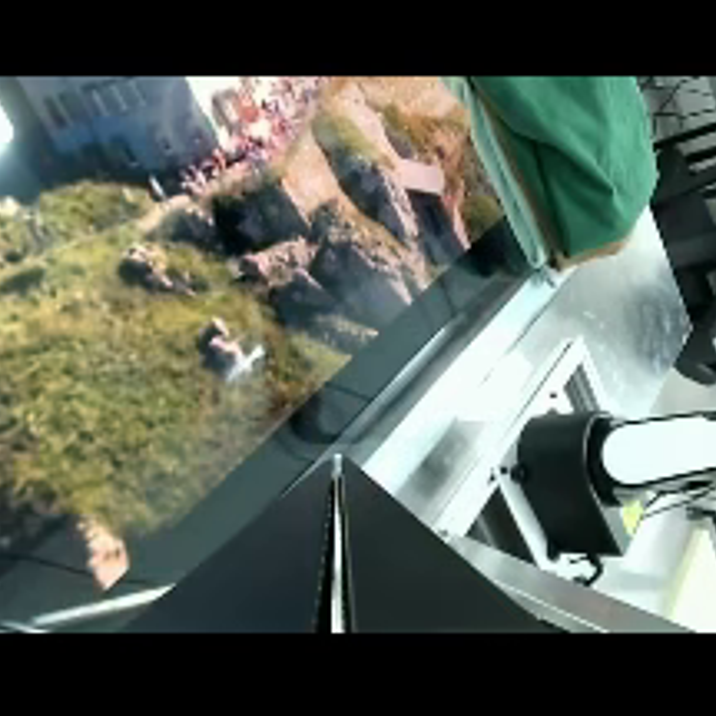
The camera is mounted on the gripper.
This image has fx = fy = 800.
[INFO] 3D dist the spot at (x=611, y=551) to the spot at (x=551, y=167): 375 millimetres
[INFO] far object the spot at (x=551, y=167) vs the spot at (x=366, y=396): The spot at (x=551, y=167)
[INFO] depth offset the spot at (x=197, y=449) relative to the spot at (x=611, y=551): -211 millimetres
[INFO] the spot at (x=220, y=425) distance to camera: 557 millimetres
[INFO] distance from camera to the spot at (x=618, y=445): 710 millimetres
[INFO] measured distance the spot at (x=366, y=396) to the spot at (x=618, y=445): 229 millimetres
